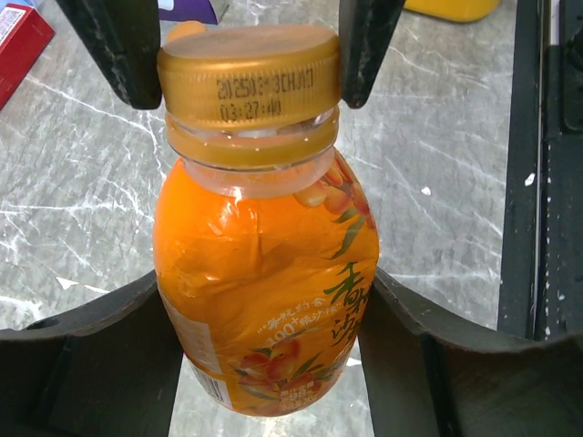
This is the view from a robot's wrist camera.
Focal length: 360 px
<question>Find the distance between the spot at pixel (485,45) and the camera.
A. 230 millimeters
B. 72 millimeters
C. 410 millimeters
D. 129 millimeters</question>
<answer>C. 410 millimeters</answer>
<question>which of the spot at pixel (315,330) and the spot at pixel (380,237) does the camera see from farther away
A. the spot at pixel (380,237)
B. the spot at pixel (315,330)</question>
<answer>A. the spot at pixel (380,237)</answer>
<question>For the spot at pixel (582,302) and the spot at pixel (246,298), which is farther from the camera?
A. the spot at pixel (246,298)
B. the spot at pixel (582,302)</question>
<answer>B. the spot at pixel (582,302)</answer>
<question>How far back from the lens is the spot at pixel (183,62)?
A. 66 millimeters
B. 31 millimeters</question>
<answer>A. 66 millimeters</answer>
